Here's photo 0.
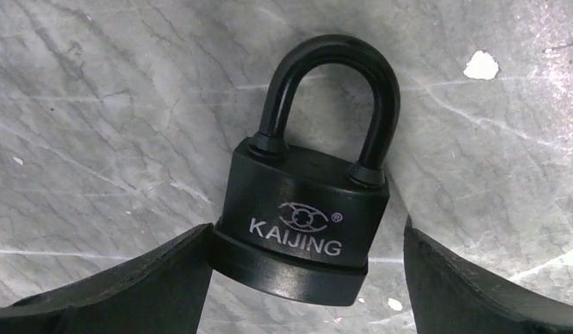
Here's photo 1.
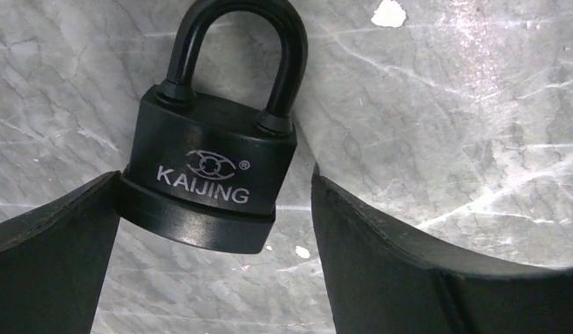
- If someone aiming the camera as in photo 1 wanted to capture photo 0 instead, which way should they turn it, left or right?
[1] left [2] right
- 1
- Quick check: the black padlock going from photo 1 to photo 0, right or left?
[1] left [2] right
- 2
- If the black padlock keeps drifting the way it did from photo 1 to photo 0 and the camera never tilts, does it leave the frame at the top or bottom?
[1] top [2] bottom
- 2
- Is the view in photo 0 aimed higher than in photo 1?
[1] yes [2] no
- 1
